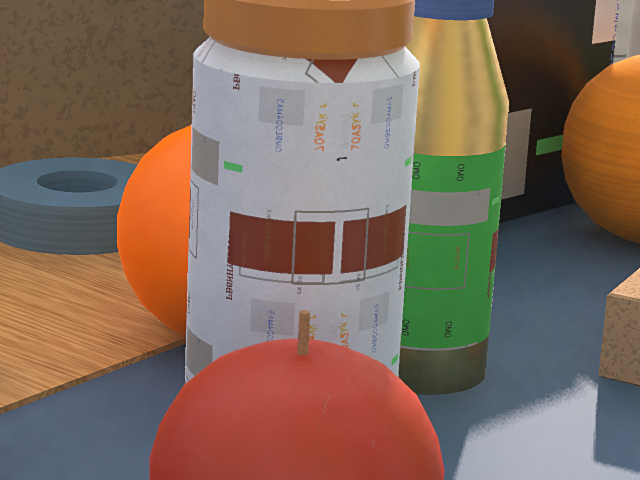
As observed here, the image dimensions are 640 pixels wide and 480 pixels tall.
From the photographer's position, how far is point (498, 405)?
20.47 inches

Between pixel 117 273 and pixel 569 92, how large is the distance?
0.218 metres

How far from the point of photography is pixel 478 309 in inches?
20.63

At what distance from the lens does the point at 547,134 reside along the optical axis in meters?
0.706

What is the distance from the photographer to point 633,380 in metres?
0.540

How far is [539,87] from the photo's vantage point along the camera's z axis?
2.277ft

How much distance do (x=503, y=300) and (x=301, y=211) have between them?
204 mm

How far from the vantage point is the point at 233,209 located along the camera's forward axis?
0.431 meters

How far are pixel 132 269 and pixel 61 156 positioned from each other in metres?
0.237

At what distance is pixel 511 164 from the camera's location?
27.32 inches

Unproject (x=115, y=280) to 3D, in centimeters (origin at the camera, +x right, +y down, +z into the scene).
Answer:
(-7.5, 1.5, 60.7)

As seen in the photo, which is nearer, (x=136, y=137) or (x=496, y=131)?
(x=496, y=131)

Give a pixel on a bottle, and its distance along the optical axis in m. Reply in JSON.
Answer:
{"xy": [453, 197], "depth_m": 0.506}

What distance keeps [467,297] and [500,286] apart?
11.2cm

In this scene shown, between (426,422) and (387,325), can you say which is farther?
(387,325)

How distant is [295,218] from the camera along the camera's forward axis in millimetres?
426

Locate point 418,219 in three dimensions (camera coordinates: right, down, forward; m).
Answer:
(0.030, -0.006, 0.508)

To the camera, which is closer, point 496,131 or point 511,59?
point 496,131
